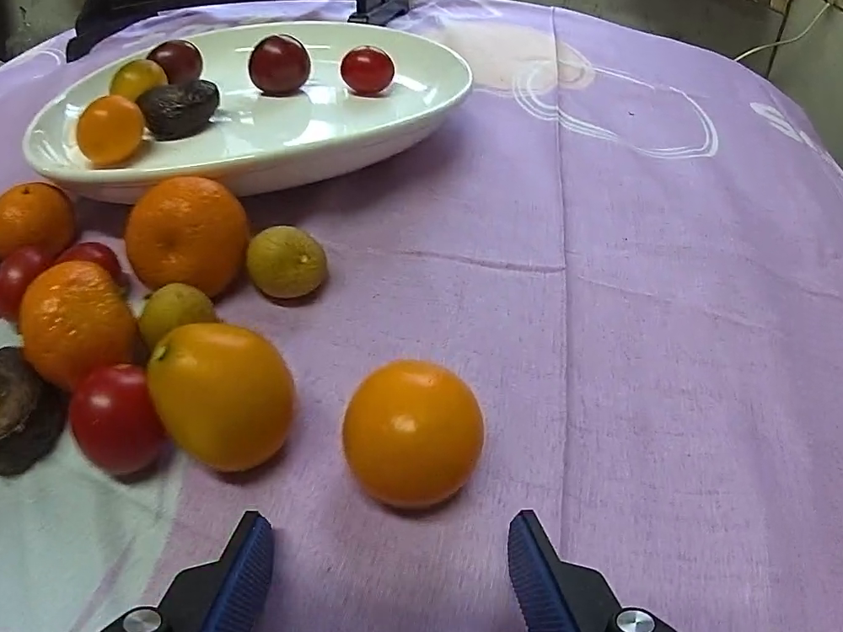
What's the grasp width for the yellow-green fruit at [284, 263]? Use centimeters. A rough figure will do. Number only. Answer: 3
is the orange-yellow fruit at [415, 419] thinner than 1.7 centimetres across
Reply YES or NO. Answer: NO
The orange tomato at [110, 130] from the yellow-green fruit at [284, 263], distance? Use centimeters. A rough figure will do. Number only. Answer: 13
Compare the white plate with the orange-yellow fruit at [415, 419]: which one is closer to the camera? Answer: orange-yellow fruit
